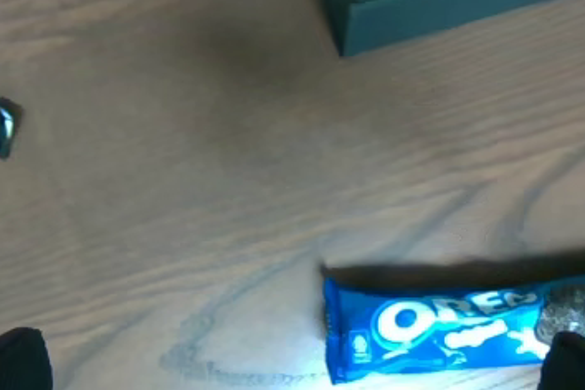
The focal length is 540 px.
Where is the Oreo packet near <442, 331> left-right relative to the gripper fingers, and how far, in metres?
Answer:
right 0.079m
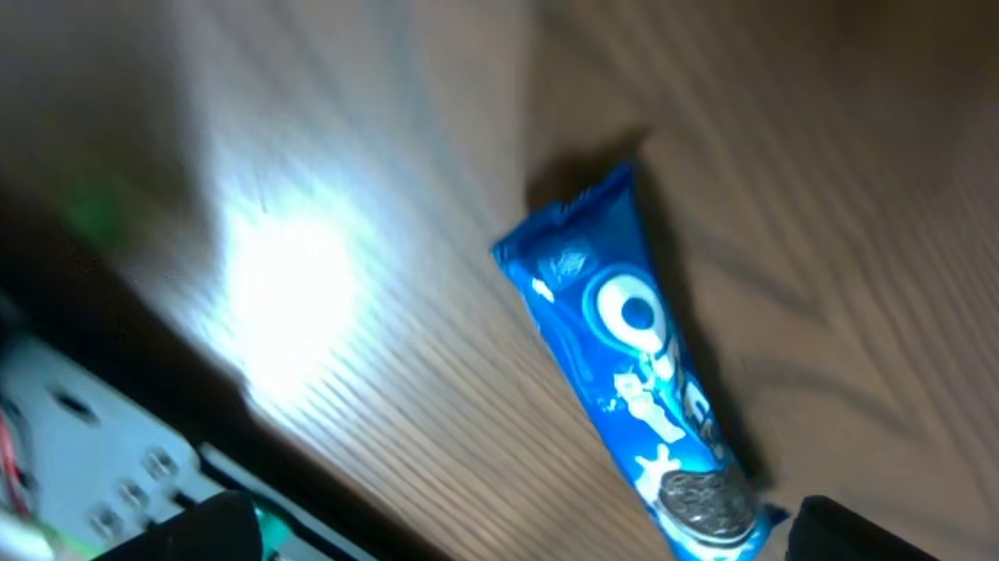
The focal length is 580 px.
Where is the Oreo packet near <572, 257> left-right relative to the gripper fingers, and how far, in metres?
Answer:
right 0.017m
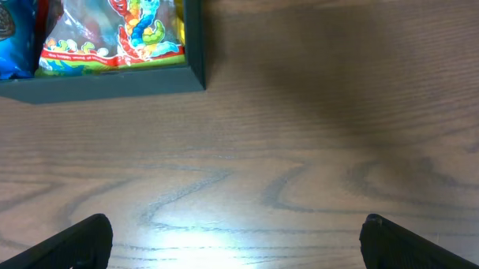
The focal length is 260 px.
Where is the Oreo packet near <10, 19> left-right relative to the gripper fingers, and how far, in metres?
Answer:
left 0.192m
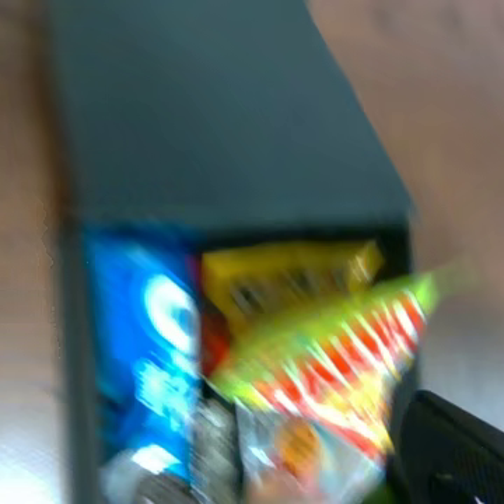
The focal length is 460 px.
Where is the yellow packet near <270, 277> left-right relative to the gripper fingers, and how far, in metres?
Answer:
right 0.050m
